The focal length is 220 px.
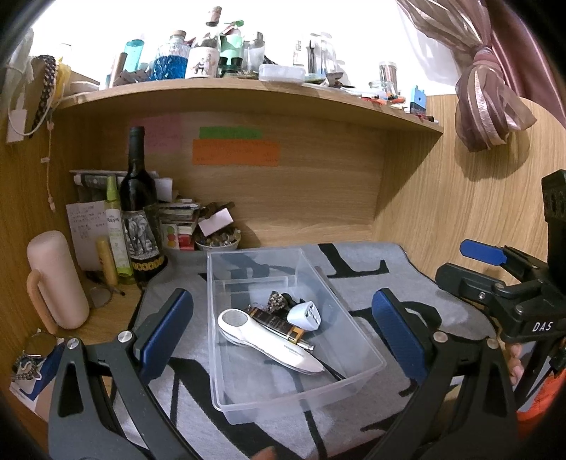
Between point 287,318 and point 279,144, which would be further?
point 279,144

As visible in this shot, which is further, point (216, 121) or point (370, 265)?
point (370, 265)

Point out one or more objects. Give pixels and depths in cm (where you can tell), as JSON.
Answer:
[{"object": "small bowl", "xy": [219, 242], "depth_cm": 44.9}, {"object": "clear plastic bin", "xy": [357, 340]}, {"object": "cluttered wooden shelf", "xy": [248, 88], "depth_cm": 25.5}, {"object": "handle", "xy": [40, 299]}, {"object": "green spray bottle", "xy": [117, 226], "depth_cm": 31.0}, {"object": "dark wine bottle", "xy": [140, 216], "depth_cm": 29.3}]

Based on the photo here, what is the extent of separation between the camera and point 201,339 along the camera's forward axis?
26.0 centimetres

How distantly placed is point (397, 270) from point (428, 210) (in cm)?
16.6

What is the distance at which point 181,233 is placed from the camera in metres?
0.410

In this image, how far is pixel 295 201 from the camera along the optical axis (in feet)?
1.864

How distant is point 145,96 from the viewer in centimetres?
23.7

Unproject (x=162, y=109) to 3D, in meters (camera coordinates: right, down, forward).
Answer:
(-0.258, -0.256, 0.360)

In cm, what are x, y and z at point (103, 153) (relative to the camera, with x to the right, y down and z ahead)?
(-45.3, -19.0, 38.0)

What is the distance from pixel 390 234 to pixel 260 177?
39.7 cm

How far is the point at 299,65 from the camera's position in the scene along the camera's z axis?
0.401m

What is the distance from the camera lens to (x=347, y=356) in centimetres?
22.4

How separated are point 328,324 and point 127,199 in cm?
36.1

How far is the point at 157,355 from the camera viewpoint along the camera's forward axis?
0.206 ft

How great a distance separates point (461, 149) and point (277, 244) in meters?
0.524

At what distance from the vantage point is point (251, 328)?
0.251m

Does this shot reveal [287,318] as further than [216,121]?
No
